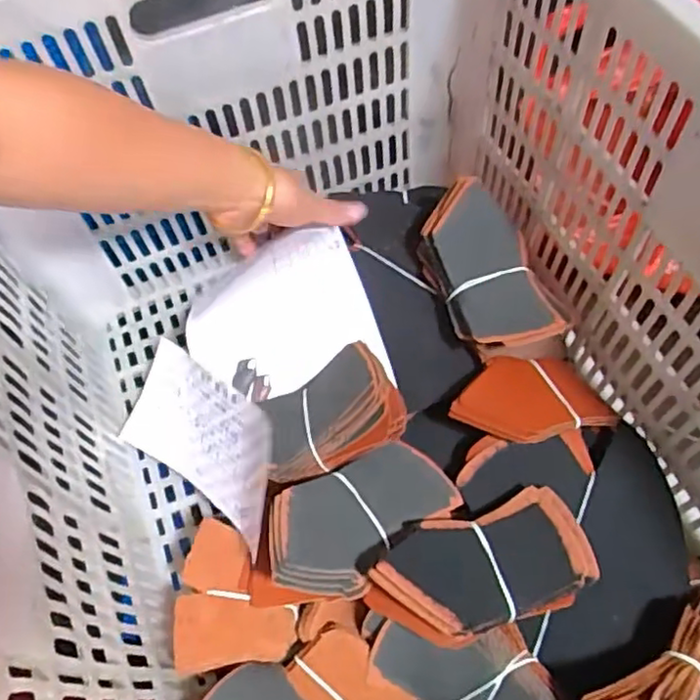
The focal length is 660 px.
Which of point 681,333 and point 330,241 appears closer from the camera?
point 681,333

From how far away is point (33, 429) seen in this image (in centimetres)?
41.1

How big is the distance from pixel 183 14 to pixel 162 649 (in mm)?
439

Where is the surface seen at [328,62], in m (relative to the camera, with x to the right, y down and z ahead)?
(-0.017, -0.228, 0.518)

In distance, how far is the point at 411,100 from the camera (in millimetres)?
585

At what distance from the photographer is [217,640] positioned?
435 mm

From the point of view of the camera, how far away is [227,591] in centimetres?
44.9

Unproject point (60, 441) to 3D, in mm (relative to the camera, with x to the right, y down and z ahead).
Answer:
(-196, 62, 443)

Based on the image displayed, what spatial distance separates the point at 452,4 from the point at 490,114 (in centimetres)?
9.5

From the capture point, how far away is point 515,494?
0.466 m

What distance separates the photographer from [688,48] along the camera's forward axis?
34.5 cm

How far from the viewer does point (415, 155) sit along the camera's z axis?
25.14 inches

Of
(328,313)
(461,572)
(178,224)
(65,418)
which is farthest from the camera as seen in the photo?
(178,224)

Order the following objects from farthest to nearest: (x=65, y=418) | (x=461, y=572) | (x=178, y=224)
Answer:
(x=178, y=224) → (x=65, y=418) → (x=461, y=572)

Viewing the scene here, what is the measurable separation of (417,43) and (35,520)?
0.445m

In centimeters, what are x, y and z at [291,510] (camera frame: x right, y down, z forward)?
(-3.9, 10.8, 44.1)

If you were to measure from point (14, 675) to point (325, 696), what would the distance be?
230mm

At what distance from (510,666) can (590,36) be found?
0.393 m

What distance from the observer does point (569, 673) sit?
419 mm

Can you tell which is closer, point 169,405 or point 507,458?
point 507,458

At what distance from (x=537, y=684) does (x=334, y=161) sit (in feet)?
1.475

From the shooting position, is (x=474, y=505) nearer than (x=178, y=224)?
Yes

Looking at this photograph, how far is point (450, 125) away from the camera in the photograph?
0.598 metres
